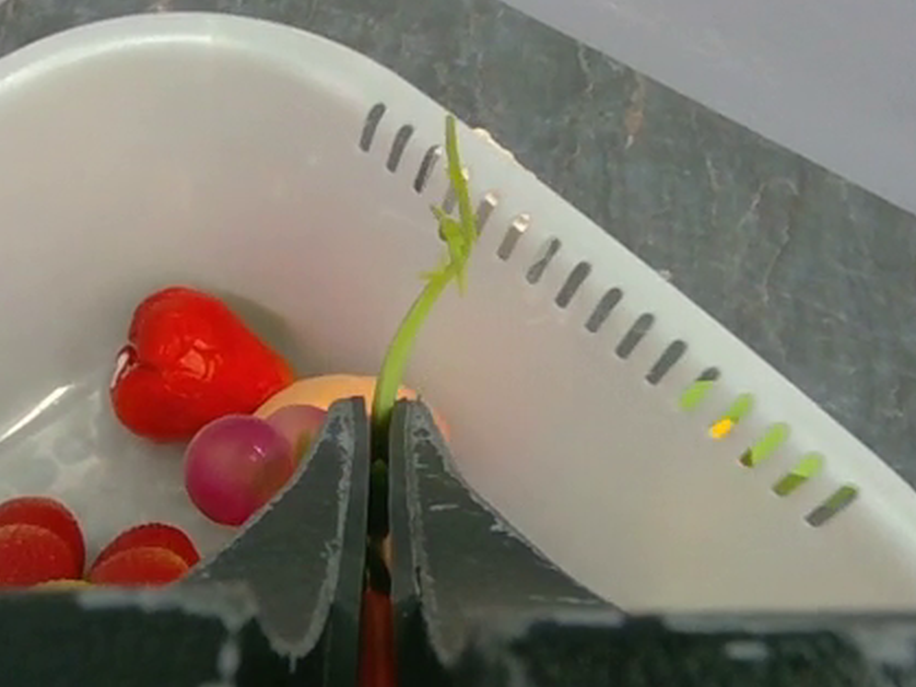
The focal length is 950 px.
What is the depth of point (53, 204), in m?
0.314
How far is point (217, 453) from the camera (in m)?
0.310
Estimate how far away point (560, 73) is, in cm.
56.9
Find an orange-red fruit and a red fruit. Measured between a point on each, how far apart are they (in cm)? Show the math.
Orange-red fruit: pixel (36, 510), depth ~ 31.2 cm
Red fruit: pixel (197, 368), depth ~ 33.8 cm
Gap across the image ~ 6.6 cm
Depth gap = 33.8 - 31.2 = 2.6 cm
Distance = sqrt(gap across the image**2 + depth gap**2) = sqrt(6.6**2 + 2.6**2) = 7.1 cm
